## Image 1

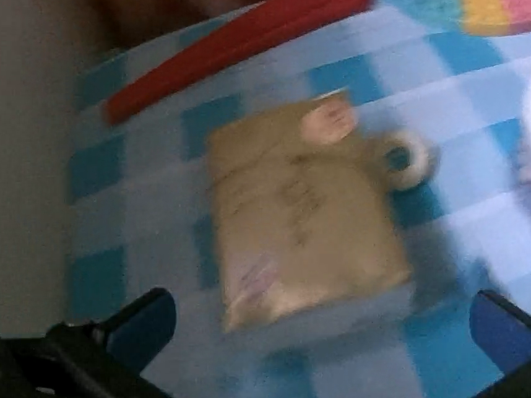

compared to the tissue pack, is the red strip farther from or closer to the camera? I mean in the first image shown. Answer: farther
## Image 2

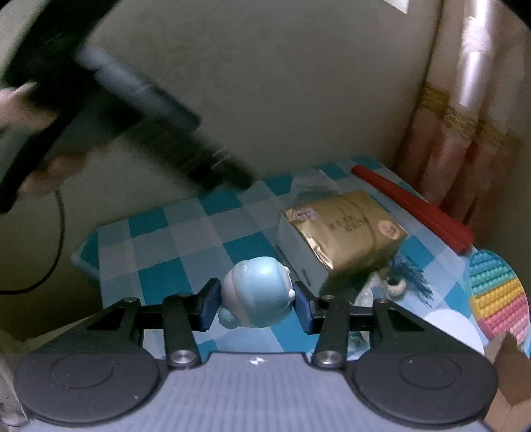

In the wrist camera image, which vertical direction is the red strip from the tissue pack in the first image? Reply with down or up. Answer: up
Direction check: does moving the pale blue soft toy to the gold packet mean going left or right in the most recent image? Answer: right
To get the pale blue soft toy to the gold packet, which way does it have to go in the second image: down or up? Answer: up
